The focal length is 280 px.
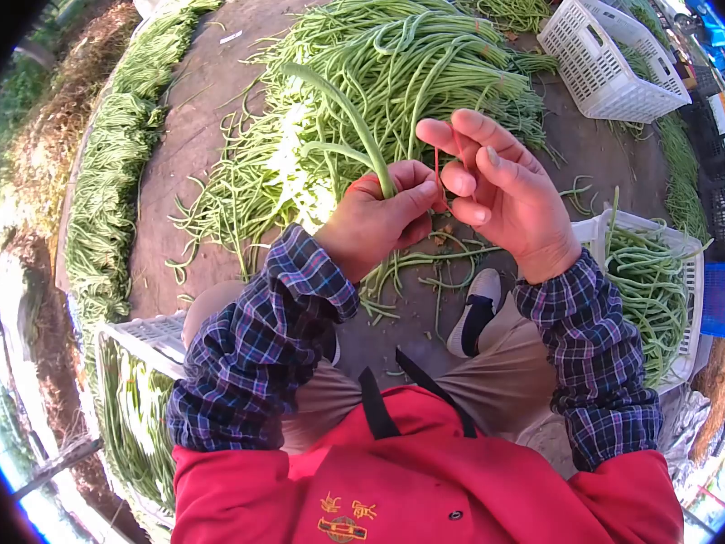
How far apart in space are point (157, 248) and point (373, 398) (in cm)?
80.6

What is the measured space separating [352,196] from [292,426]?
301mm

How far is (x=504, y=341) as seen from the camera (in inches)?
13.83

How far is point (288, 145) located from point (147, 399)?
630mm

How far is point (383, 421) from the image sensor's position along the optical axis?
33.1cm

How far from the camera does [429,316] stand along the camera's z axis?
68.6 cm

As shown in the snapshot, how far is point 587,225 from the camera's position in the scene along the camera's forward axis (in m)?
0.38

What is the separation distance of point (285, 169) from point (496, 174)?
54.4cm

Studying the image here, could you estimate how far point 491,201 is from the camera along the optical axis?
19.8cm

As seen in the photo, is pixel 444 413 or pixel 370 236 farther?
pixel 444 413

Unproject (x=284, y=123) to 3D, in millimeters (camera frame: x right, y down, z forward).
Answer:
(-192, -357, 586)

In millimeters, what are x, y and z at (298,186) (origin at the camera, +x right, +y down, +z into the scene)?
(-150, -197, 617)

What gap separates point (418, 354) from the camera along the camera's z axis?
0.69 metres

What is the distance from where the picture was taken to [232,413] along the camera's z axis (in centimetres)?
19.8

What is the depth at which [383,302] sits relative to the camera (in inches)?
27.20

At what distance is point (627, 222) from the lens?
38.2 cm

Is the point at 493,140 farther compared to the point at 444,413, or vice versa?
the point at 444,413

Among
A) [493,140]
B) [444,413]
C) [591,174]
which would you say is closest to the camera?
[493,140]

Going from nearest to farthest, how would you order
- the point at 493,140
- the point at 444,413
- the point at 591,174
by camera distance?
1. the point at 493,140
2. the point at 444,413
3. the point at 591,174

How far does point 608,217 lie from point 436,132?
1.434 ft

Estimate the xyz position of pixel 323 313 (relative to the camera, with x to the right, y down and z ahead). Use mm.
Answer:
(-29, 31, 205)

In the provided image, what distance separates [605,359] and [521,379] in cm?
16.4
